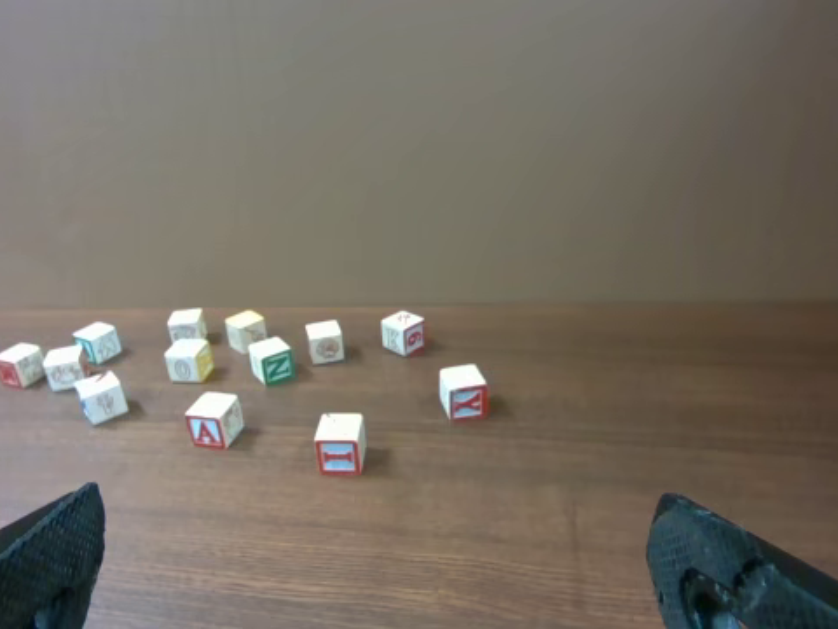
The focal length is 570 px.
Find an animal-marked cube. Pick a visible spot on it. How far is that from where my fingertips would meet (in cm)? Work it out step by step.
Where the fingertips would meet: pixel (375, 521), depth ≈ 9.5 cm
Animal-marked cube: pixel (341, 428), depth ≈ 38.4 cm
Forward = object depth − fingertip depth = 38.4 − 9.5 = 28.9 cm
Right of the fingertips ≈ -2.4 cm
Down from the fingertips ≈ 4.3 cm
Total distance = √(forward² + right² + down²) = √(28.9² + (-2.4)² + 4.3²) = 29.3 cm
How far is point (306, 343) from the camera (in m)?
0.568
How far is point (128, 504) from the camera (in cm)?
37.4
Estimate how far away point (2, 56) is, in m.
0.577
